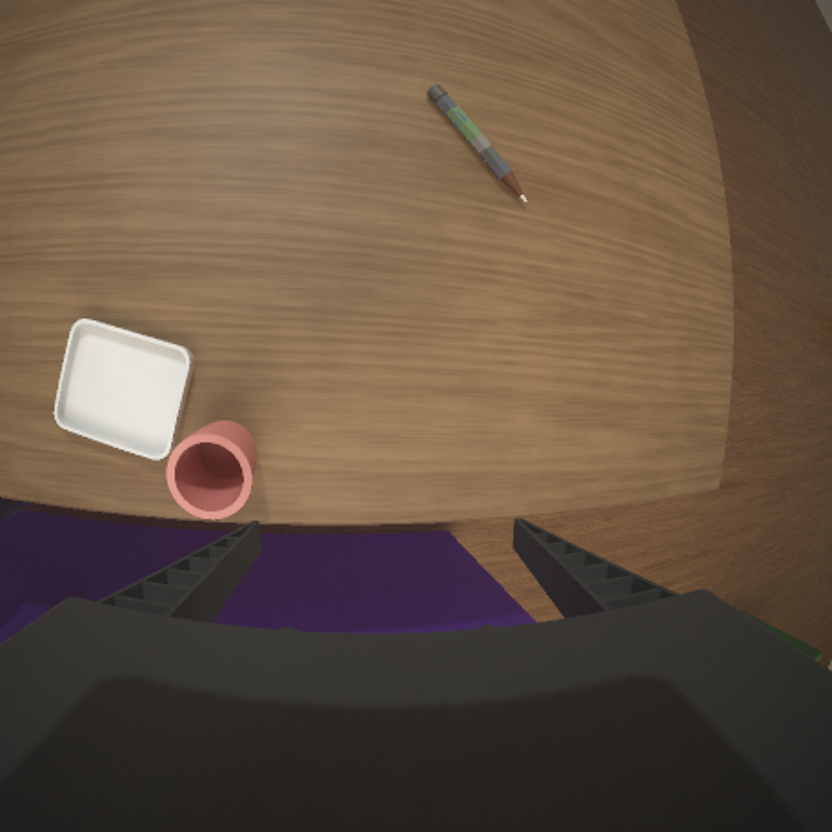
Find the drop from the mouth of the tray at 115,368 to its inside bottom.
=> 0.8 cm
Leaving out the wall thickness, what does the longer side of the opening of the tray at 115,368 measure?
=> 6.7 cm
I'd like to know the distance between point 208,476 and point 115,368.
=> 7.5 cm
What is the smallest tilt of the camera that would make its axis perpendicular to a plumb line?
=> 72 degrees
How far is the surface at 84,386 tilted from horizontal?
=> 0 degrees
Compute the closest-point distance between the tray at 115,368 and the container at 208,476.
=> 1.0 cm
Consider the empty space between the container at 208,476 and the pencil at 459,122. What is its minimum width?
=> 20.0 cm
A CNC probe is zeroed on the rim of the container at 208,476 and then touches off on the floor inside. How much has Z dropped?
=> 4.8 cm
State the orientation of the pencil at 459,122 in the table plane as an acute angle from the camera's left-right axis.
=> 51 degrees
